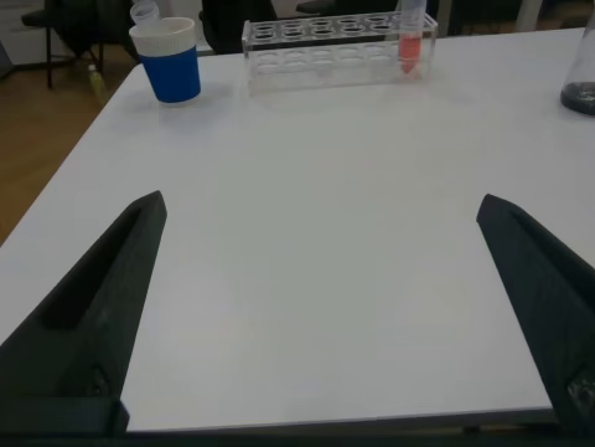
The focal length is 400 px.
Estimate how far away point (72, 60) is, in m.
2.753
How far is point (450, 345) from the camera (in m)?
0.244
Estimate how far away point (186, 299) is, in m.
0.283
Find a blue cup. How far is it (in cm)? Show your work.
Location: (164, 37)
Endpoints: (144, 67), (195, 55)
Size in pixels = sqrt((195 - 144)**2 + (67 - 55)**2) = 52 px
Physical size ~ 6.3 cm
Depth = focal length * physical size / size in pixels = 400 * 6.3 / 52 = 48.5 cm
